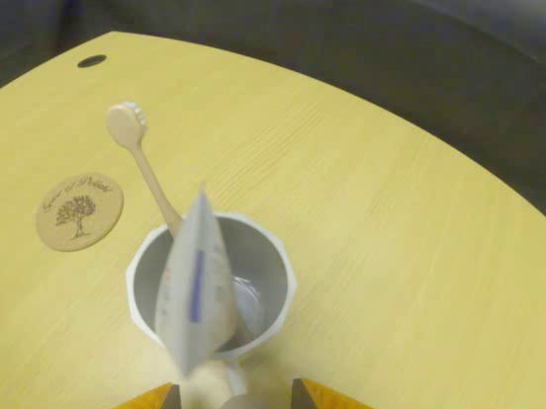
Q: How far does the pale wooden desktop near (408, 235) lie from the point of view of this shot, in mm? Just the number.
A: 300
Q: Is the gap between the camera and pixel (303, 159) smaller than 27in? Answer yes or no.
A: yes
